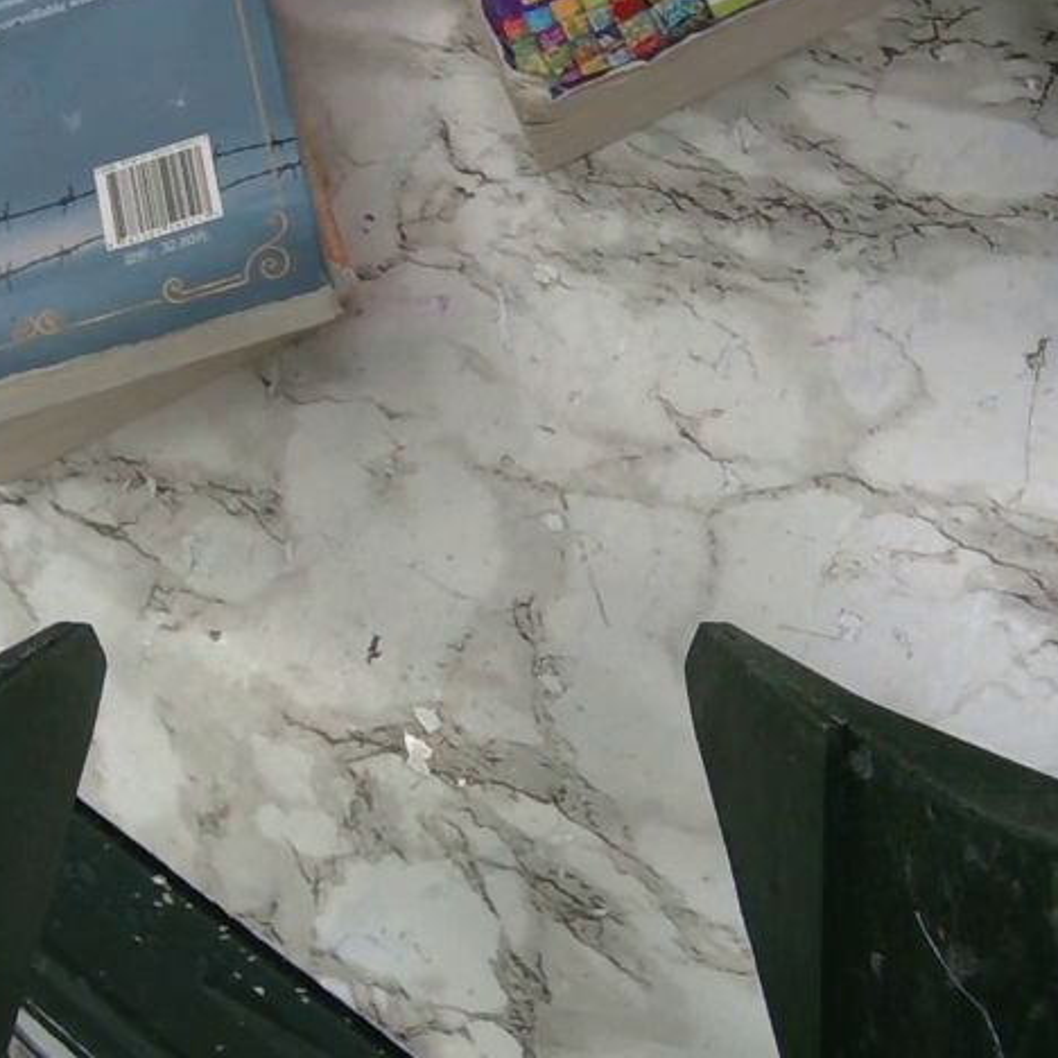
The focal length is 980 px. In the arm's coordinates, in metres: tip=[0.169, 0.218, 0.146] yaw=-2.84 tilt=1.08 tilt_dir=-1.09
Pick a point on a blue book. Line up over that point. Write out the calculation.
Blue book: at (55, 233)
Spot straight below the gripper: (555, 663)
Offset right in the image ≈ -0.106 m
Offset up in the image ≈ 0.105 m
Image right, in the arm's axes = (cos(yaw), sin(yaw)) = (cos(-2.84), sin(-2.84)) = (-0.955, -0.297)
Image up, in the arm's axes = (-sin(yaw), cos(yaw)) = (0.297, -0.955)
Move = offset right · image right + offset up · image up = -0.106 · (-0.955, -0.297) + 0.105 · (0.297, -0.955) = (0.132, -0.069) m
Target = tip + move = (0.169, 0.218) + (0.132, -0.069) = (0.301, 0.149) m
Length of the move = √(0.132² + (-0.069)²) = 0.149 m
Already lined up (within 0.02 m)? 0.149 ≥ 0.02, so no
